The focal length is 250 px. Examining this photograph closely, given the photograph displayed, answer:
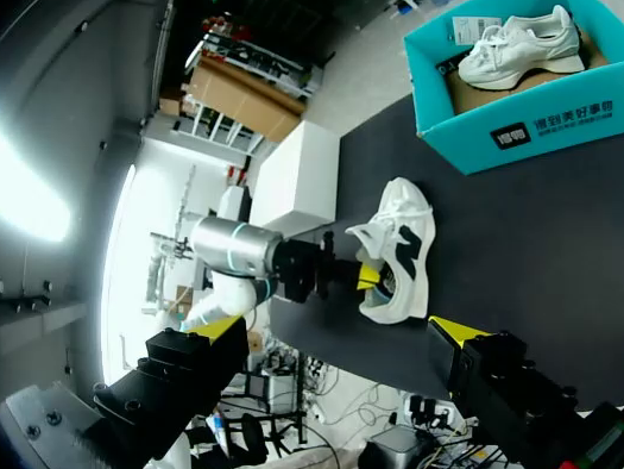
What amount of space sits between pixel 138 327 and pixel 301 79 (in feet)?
15.799

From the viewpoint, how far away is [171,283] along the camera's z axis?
3.805 metres

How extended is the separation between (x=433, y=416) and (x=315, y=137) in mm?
1246

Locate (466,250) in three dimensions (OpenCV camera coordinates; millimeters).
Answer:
(264, 29, 374)

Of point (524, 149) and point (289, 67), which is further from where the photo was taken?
point (289, 67)

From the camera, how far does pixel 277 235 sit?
471mm

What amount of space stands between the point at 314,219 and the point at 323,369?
59.74 inches

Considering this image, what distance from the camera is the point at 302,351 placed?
74.0 cm

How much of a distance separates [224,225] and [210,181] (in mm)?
4720

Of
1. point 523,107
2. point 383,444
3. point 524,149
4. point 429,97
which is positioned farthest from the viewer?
point 383,444

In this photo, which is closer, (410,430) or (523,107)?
(523,107)

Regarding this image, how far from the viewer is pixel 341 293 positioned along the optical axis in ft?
2.092

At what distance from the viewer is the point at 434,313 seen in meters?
0.399

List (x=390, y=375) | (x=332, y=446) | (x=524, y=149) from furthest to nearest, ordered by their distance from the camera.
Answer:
1. (x=332, y=446)
2. (x=390, y=375)
3. (x=524, y=149)

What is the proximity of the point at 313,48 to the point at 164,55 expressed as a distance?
2701 mm

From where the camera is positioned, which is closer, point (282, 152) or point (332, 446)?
point (282, 152)

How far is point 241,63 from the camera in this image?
2.676 meters

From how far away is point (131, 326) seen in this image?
338.1 cm

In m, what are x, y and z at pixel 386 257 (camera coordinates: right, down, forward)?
(0.123, 0.039, 0.401)

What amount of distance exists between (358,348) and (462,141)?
48.6 centimetres

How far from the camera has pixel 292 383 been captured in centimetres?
188.5

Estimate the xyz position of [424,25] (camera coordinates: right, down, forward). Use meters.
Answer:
(0.213, -0.420, 0.335)

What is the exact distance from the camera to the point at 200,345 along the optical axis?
0.074 m
